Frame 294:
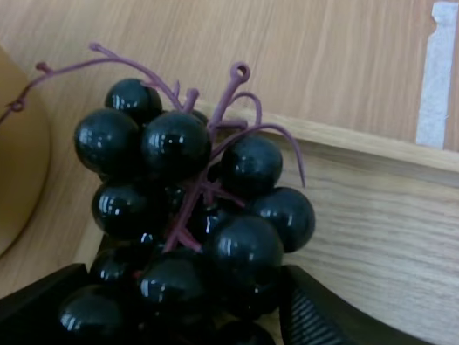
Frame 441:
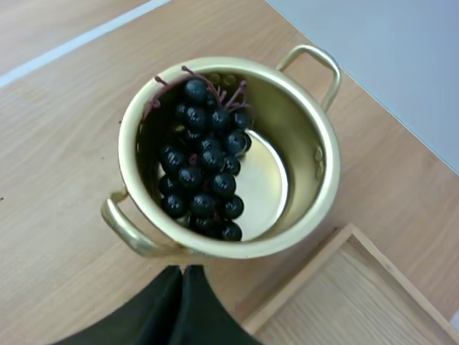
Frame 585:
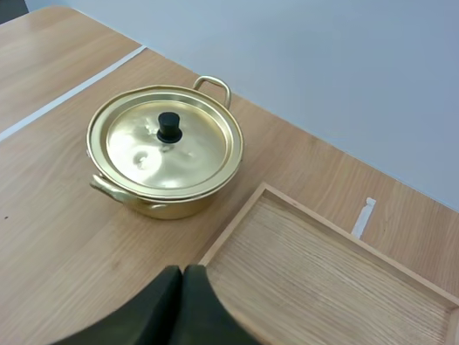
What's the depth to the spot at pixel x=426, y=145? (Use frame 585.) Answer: approximately 0.433 meters
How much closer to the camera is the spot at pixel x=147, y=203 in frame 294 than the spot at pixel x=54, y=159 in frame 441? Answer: 0.193 meters
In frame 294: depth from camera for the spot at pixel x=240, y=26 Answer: approximately 0.179 meters
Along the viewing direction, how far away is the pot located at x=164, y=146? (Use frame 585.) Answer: approximately 0.360 meters
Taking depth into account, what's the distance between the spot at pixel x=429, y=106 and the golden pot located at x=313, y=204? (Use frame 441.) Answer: approximately 0.243 meters
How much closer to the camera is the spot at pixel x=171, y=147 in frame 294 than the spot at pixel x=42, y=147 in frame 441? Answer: 0.202 meters
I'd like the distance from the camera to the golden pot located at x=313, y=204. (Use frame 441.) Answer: approximately 0.243 meters
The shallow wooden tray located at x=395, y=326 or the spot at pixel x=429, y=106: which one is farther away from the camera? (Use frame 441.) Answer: the spot at pixel x=429, y=106
